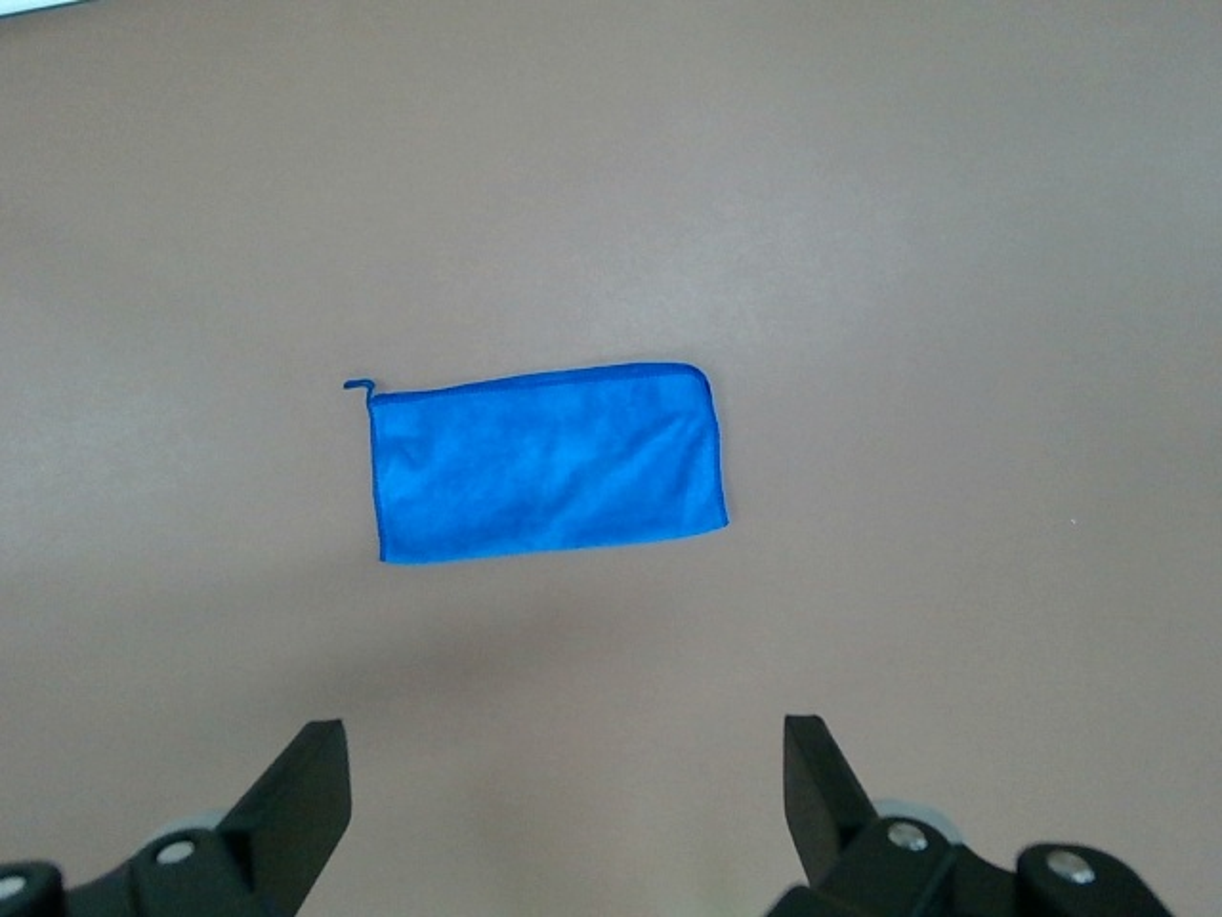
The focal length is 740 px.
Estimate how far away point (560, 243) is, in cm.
61.1
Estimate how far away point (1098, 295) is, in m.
0.62
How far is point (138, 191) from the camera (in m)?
0.60
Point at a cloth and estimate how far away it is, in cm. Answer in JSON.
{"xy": [600, 457], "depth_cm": 62.7}
